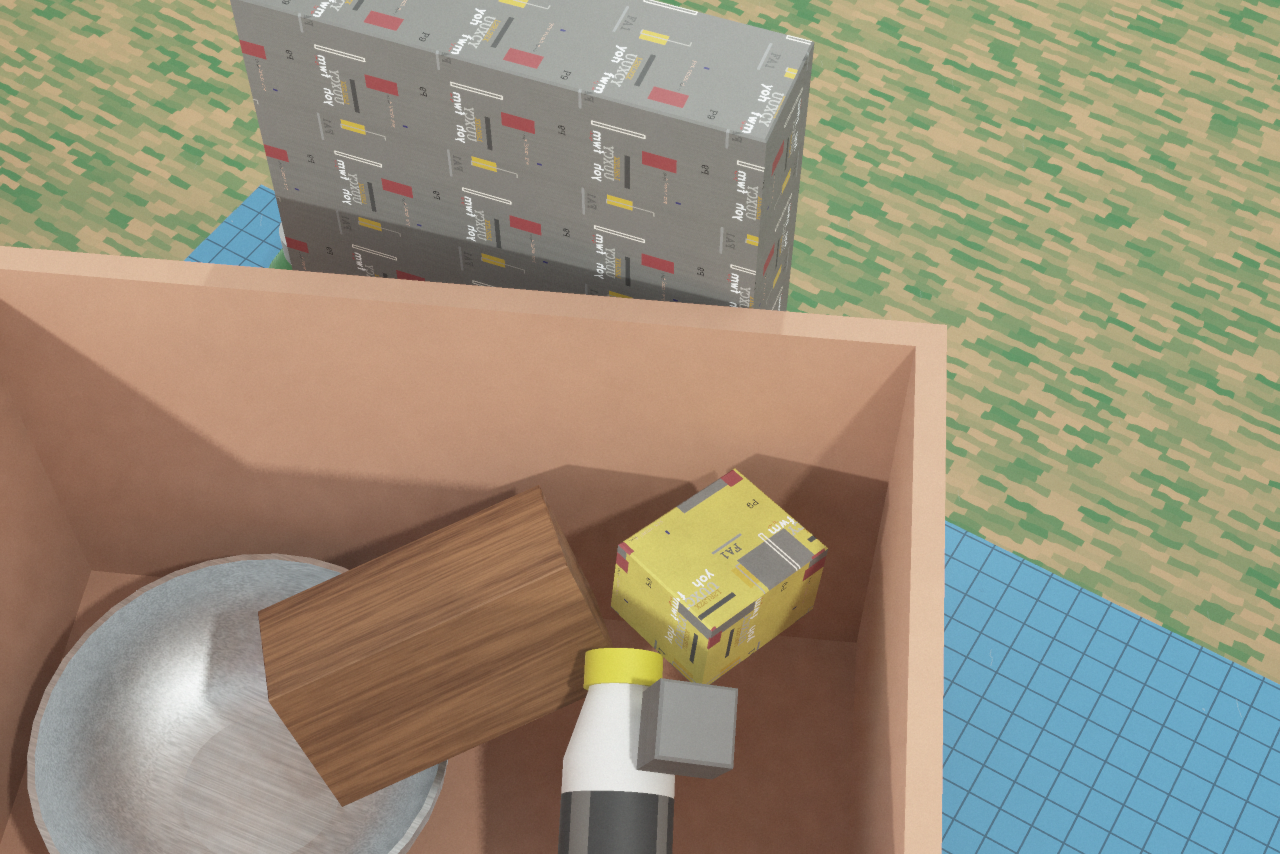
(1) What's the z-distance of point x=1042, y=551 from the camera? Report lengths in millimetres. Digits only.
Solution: 1582
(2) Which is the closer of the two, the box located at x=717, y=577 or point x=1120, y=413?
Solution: box located at x=717, y=577
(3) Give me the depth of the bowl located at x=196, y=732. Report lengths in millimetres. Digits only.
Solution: 797
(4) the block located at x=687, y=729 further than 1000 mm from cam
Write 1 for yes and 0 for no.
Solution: 0
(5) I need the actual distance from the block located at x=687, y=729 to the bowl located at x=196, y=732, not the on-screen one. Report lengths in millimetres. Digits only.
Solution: 262
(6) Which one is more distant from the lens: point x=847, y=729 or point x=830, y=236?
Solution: point x=830, y=236
